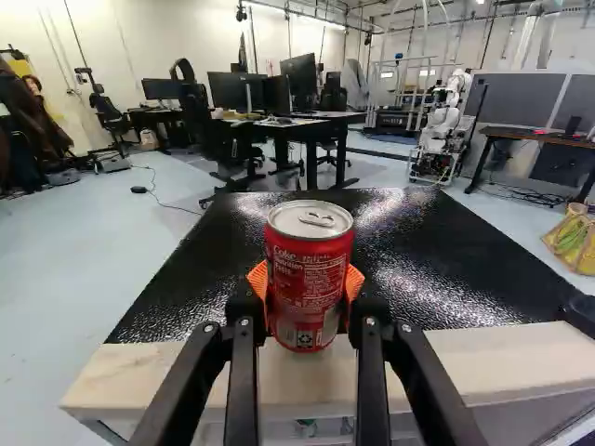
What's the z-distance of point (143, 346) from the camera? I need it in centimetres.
18.6 centimetres
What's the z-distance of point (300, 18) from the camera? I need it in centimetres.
554.0 centimetres
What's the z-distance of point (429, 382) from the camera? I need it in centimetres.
9.4 centimetres
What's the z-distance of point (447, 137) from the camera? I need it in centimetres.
250.4 centimetres
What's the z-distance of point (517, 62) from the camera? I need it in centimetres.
261.2 centimetres
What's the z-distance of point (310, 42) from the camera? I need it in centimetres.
599.0 centimetres
